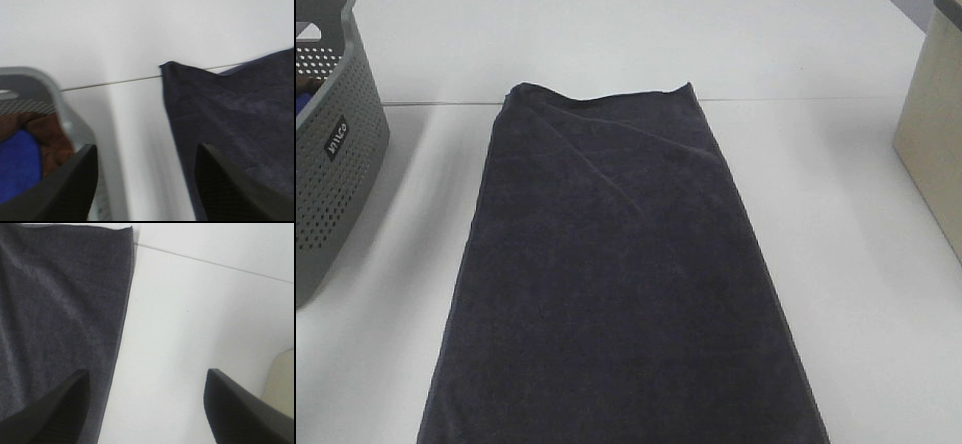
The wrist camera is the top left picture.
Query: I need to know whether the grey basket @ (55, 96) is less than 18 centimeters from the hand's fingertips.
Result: yep
